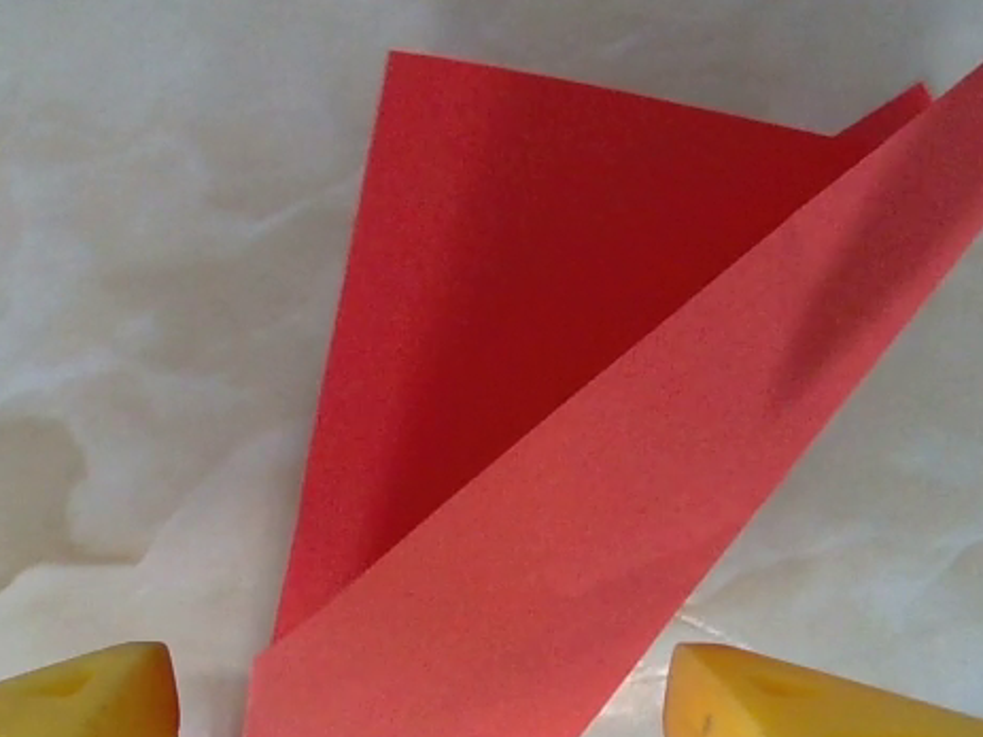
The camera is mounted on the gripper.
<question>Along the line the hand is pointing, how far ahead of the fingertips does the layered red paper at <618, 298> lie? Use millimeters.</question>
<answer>39 mm in the pointing direction.</answer>
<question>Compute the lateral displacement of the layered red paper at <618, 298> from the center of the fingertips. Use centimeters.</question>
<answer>Estimate: 2.7 cm right.</answer>
